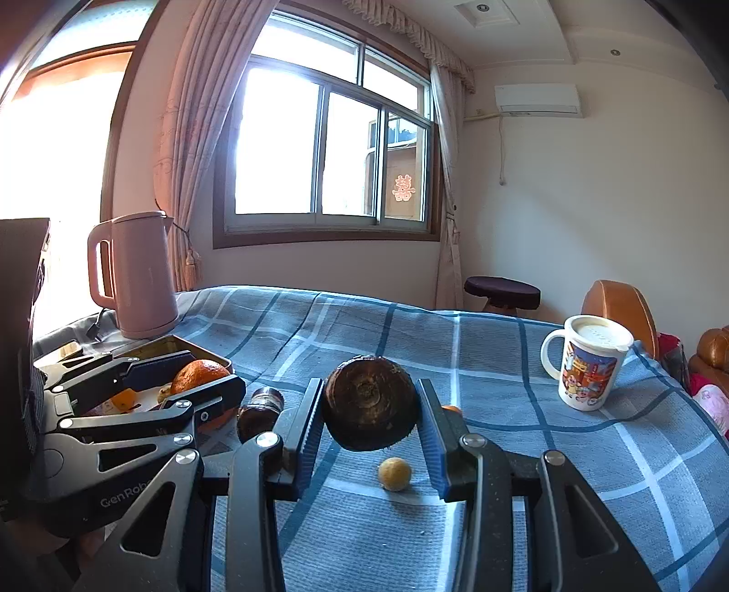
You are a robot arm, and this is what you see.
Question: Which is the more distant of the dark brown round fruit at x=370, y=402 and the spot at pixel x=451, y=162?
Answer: spot at pixel x=451, y=162

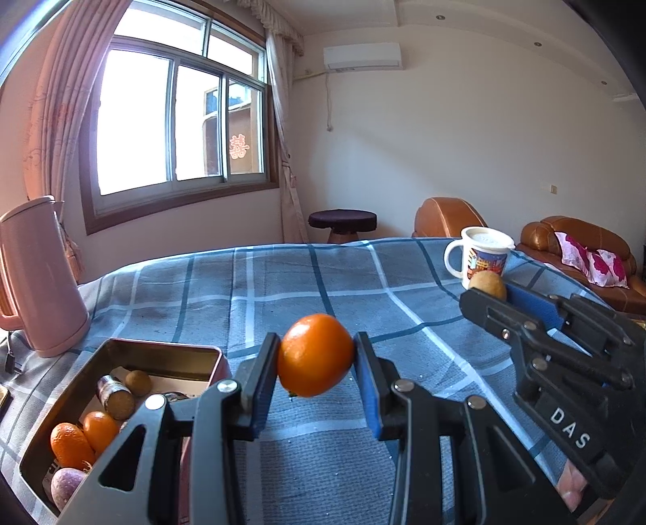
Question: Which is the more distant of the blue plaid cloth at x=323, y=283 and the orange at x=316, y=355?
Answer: blue plaid cloth

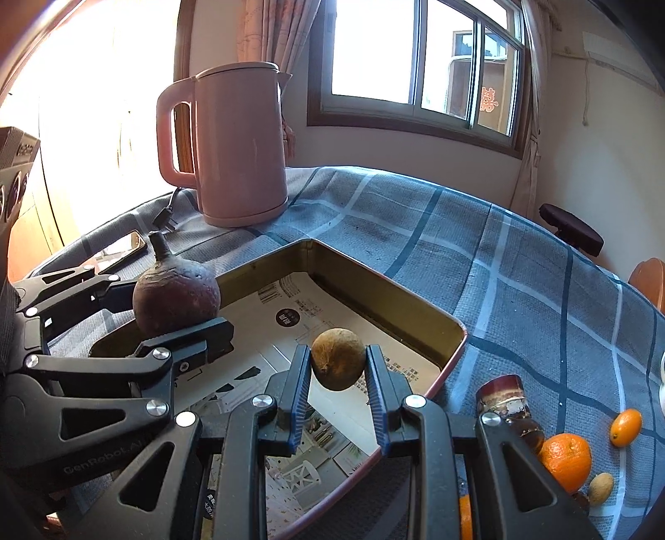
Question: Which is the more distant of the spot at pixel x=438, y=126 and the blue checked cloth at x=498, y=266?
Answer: spot at pixel x=438, y=126

